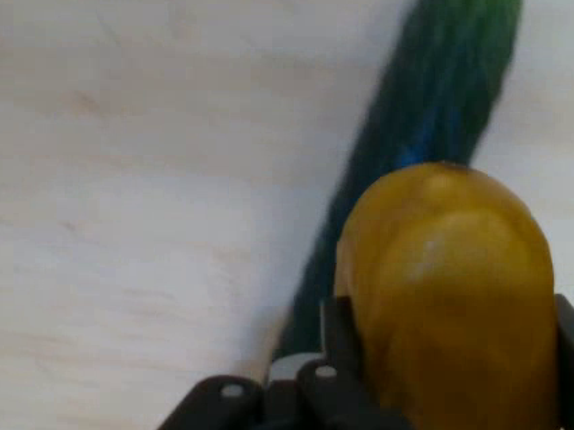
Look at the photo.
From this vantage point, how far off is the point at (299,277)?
Approx. 12.2 inches.
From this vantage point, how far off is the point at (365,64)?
Approx. 12.1 inches.
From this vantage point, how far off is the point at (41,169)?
Approx. 13.0 inches.
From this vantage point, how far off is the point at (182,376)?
Approx. 12.5 inches.
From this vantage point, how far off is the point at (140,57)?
Approx. 12.7 inches.
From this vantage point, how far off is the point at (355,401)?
Approx. 4.9 inches.
